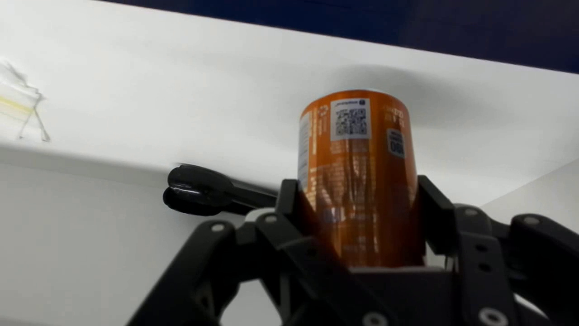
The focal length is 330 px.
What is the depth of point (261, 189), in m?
0.397
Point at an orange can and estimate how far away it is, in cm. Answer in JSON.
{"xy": [355, 149], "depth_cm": 14.0}
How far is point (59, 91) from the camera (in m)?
0.258
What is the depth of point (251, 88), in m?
0.220
